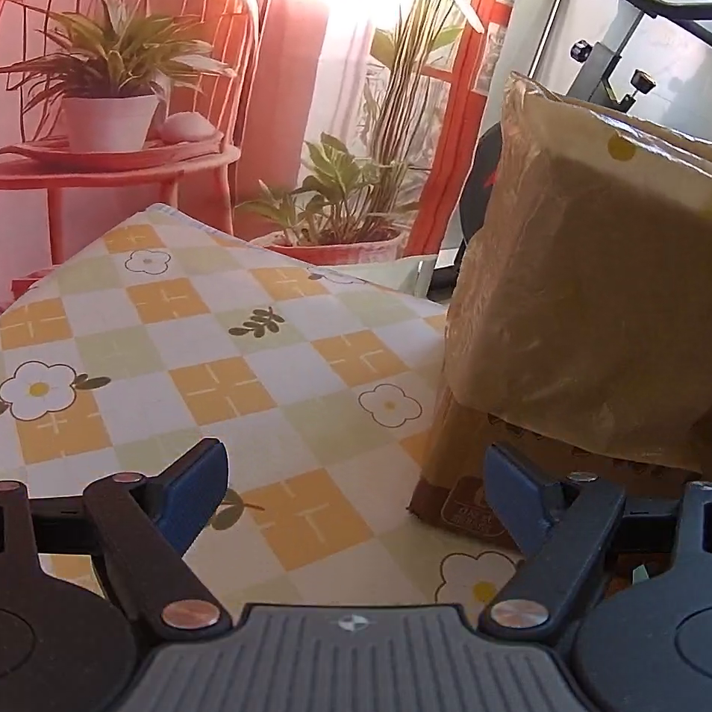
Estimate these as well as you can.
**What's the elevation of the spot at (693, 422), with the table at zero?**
Its height is 5.1 inches.

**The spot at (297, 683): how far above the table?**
Its height is 7.7 inches.

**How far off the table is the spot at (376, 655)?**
It's 7.7 inches up.

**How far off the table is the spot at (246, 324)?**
Its height is 0.0 inches.

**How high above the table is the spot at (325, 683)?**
Its height is 7.7 inches.

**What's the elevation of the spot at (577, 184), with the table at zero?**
It's 8.1 inches up.

